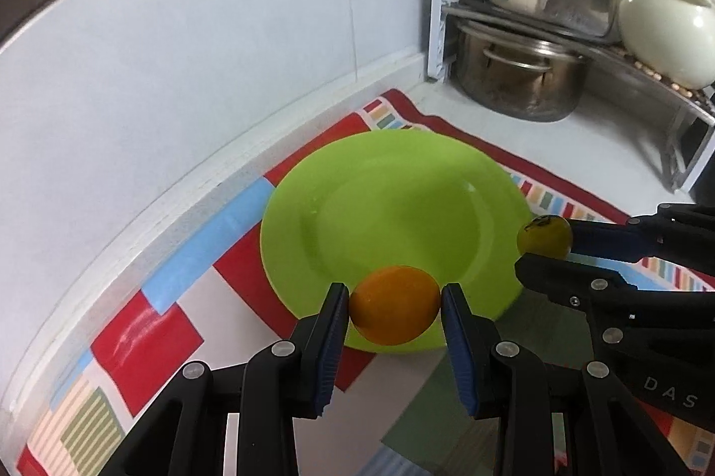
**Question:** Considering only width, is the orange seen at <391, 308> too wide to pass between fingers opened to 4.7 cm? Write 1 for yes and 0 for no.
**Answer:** 0

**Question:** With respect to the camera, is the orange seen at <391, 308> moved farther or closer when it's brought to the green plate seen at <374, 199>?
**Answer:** farther

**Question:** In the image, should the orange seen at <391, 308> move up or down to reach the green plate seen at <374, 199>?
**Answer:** up

